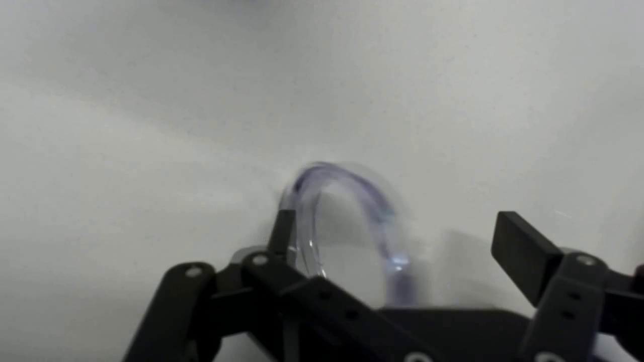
By my estimate, the surface at (x=202, y=207) is 16 cm from the camera.
distance from the surface at (x=551, y=217) to the surface at (x=146, y=145) is roughly 20 cm
The surface at (x=169, y=214) lies at roughly 16 cm from the camera.
The surface at (x=551, y=217) is farther from the camera than the surface at (x=146, y=145) by 4 cm.
Between the surface at (x=54, y=183) and the surface at (x=502, y=178), the one more in the foreground is the surface at (x=54, y=183).
The range from the camera to the surface at (x=65, y=291) is 16 cm.
Measured point to point, the surface at (x=202, y=207) and the surface at (x=65, y=291) are 7 cm apart.
